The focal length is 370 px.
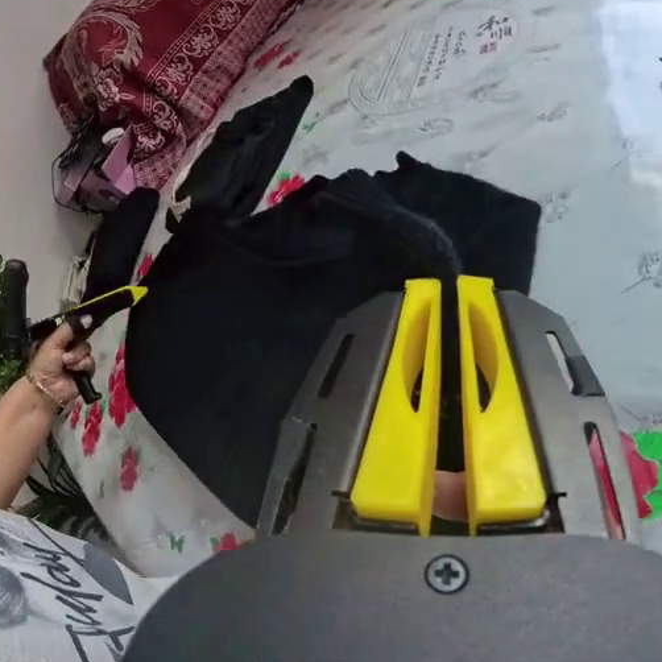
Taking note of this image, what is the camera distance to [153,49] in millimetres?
892

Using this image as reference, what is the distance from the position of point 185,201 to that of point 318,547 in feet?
2.340

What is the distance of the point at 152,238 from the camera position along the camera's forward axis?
906mm

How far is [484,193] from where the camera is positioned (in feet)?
1.075

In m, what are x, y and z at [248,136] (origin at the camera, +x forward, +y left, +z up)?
(0.662, 0.177, 0.366)

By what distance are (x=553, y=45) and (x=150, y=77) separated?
1.085 m

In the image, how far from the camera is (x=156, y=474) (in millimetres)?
570

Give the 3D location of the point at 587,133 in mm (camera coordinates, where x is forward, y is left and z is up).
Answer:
(289, -264, 210)

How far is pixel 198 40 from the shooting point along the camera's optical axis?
96.1cm

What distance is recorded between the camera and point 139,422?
25.66 inches

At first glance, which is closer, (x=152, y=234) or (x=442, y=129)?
(x=442, y=129)

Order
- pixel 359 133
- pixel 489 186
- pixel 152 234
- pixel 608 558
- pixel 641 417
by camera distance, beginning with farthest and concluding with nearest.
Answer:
pixel 152 234 → pixel 359 133 → pixel 489 186 → pixel 641 417 → pixel 608 558

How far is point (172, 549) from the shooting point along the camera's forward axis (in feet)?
1.619

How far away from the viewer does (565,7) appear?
0.357m

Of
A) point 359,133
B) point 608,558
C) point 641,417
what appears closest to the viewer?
point 608,558

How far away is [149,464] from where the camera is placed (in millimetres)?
591

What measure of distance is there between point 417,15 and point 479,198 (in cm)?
59.5

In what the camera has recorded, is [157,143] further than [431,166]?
Yes

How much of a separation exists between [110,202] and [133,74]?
0.409 metres

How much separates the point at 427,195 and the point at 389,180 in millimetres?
71

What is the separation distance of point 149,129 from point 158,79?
0.503ft

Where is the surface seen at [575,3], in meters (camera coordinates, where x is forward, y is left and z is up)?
(0.346, -0.356, 0.528)
